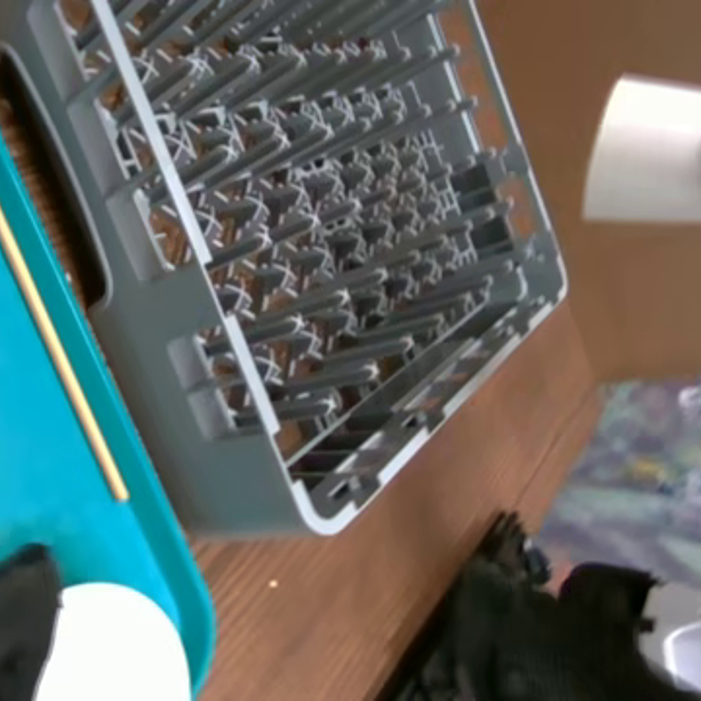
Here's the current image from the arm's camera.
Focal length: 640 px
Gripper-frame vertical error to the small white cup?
1.3 cm up
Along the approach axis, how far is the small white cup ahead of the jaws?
25.9 cm
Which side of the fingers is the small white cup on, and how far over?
20.6 cm to the right
